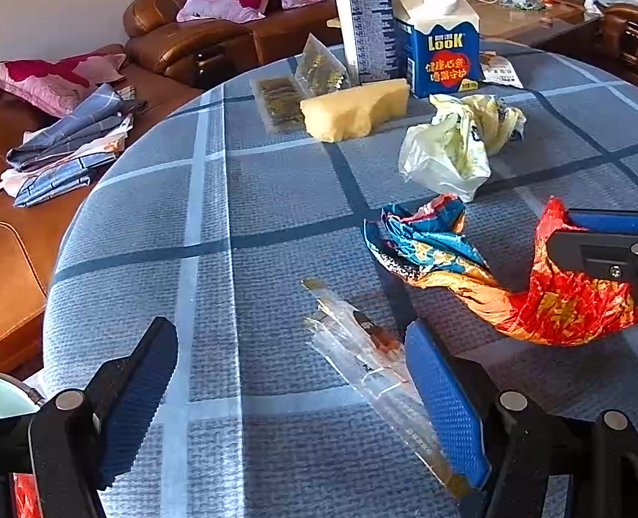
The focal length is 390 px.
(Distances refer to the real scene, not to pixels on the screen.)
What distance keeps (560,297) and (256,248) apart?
15.7cm

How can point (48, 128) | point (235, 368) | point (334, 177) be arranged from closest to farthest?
point (235, 368) → point (334, 177) → point (48, 128)

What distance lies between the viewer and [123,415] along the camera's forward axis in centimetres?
7.4

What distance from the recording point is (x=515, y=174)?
233 millimetres

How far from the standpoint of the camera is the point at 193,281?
200 millimetres

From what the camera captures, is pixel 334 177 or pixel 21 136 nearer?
pixel 334 177

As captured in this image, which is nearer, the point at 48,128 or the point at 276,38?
the point at 48,128

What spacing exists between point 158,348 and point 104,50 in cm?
237.9

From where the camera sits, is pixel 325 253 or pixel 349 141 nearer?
pixel 325 253

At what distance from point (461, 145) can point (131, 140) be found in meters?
0.849

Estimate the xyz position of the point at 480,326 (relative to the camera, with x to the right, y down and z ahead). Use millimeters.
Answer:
(73, 32, 163)

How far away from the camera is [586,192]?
21.1 cm

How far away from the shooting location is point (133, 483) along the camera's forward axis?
0.389 ft

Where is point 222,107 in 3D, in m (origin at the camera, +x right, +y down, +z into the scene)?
(-0.092, -0.146, 0.348)

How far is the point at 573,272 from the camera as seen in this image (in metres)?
0.135

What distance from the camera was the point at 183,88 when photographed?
113.7 cm

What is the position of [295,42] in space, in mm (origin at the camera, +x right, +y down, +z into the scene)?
(-104, -1081, 1733)

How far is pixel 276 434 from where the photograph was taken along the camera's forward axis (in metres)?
0.135

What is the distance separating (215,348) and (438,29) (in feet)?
1.005

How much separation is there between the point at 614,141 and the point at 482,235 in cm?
18.2

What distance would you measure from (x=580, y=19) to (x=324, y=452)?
6.582ft

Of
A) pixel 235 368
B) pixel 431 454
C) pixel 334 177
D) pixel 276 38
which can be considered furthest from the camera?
pixel 276 38

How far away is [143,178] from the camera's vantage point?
0.910 feet
